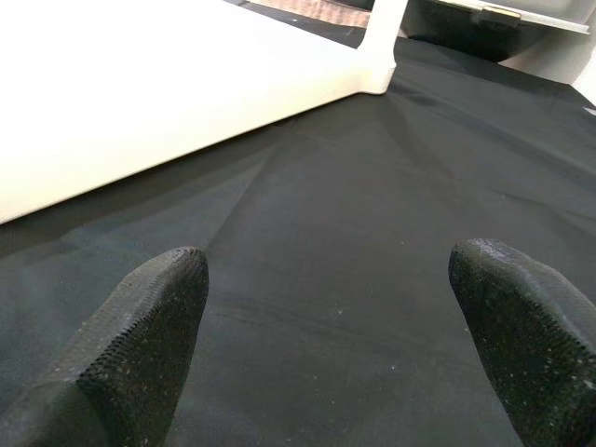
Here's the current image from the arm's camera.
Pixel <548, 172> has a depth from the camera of 0.379 meters.
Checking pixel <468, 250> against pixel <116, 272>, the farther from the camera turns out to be pixel <116, 272>.
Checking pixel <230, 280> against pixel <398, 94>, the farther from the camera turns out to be pixel <398, 94>.
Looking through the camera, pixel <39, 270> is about 0.186 meters away.
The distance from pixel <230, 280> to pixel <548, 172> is 0.348 meters.
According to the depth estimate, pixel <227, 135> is 0.306 meters from the camera.
